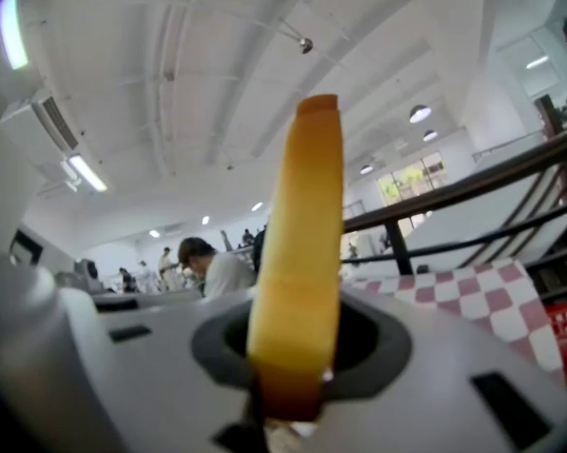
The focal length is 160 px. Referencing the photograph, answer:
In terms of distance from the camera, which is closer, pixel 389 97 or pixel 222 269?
pixel 222 269

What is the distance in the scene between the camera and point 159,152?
257.2 cm

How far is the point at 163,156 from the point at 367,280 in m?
3.935

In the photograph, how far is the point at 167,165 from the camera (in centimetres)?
309.0

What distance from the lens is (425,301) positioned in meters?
0.338

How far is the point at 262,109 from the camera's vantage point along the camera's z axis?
2900 mm

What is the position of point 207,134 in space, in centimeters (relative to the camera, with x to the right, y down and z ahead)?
(-172.8, -197.2, 300.7)

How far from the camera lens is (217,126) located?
292.8 centimetres

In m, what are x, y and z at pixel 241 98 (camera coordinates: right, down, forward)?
(-0.776, -2.172, 2.209)

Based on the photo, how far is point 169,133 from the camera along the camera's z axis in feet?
7.385

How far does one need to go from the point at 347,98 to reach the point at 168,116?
3.802 meters

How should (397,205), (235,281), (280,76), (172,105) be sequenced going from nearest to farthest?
(397,205)
(235,281)
(172,105)
(280,76)

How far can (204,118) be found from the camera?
100.52 inches

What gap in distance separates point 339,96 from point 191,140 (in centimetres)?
354.9

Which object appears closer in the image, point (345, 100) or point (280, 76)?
point (280, 76)

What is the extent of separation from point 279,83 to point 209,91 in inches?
51.84

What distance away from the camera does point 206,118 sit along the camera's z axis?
2.570 meters
